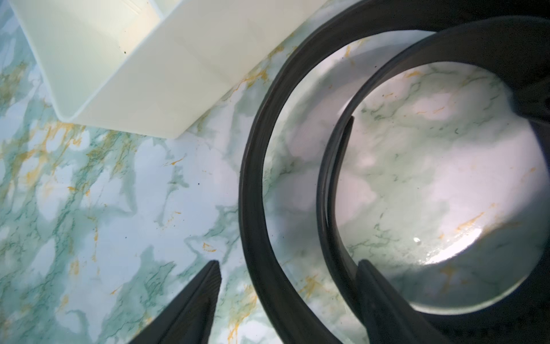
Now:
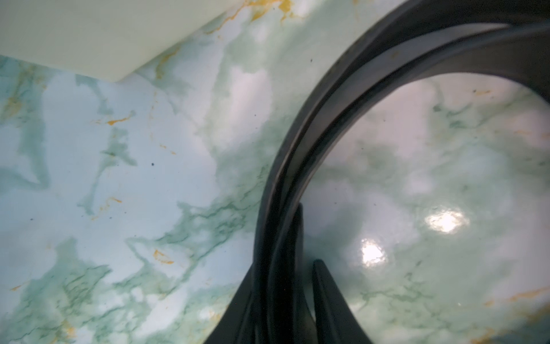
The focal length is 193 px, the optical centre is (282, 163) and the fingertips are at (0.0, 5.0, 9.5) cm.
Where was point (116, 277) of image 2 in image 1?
[179, 269]
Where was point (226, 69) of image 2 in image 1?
[236, 117]
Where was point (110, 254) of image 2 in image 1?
[174, 252]
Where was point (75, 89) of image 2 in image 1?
[152, 148]
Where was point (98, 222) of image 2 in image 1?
[166, 231]
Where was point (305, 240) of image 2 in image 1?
[298, 213]
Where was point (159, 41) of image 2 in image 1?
[198, 111]
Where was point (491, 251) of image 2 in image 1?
[429, 196]
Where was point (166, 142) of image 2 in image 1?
[205, 167]
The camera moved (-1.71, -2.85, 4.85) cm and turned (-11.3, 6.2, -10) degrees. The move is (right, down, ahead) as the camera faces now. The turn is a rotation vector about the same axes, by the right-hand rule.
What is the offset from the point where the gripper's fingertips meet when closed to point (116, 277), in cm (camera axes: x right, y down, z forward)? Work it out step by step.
Match in image 1: (179, 269)
Lens distortion: small
With the camera's turn undone = (179, 269) rotated by (11.3, -6.2, 10) degrees = (146, 209)
Parallax in y = 209 − 277 = -68 px
Pixels from centre = 209 − 163 = 46 px
Depth = (focal length × move down − pixels from centre × move ahead) ÷ parallax = (193 × (-2.85) − 46 × 4.85) ÷ (-68) = (-550.05 − 223.1) ÷ (-68) = -773.15 ÷ (-68) = 11.4 cm
Right of the camera ≈ -9.8 cm
Down from the camera ≈ 6.4 cm
Offset = (right, down, depth) − fingertips = (-9.8, 6.4, 11.4) − (0.0, 5.0, 9.5) = (-9.8, 1.4, 1.9) cm
Between the fingers? no
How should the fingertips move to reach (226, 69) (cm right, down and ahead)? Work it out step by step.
Match in image 1: (236, 117)
Lens distortion: small
With the camera's turn undone = (236, 117) rotated by (11.3, -6.2, 10) degrees = (222, 62)
Parallax in y = 62 − 69 = -7 px, too small to triangulate
Depth by eye ≈ 9.0 cm
Right of the camera ≈ -2.6 cm
Down from the camera ≈ -4.1 cm
Offset = (right, down, depth) − fingertips = (-2.6, -4.1, 9.0) − (0.0, 5.0, 9.5) = (-2.6, -9.1, -0.5) cm
Between the fingers? no
